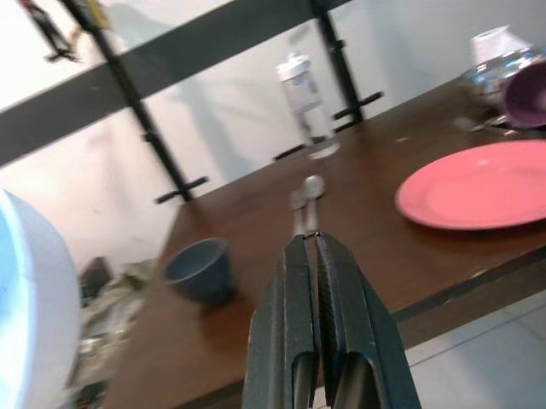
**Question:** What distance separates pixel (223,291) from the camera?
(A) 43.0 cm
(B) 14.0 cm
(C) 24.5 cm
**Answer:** (A) 43.0 cm

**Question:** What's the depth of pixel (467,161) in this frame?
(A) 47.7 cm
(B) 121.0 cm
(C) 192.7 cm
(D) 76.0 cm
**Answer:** (A) 47.7 cm

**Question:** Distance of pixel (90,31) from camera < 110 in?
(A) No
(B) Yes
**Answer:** (B) Yes

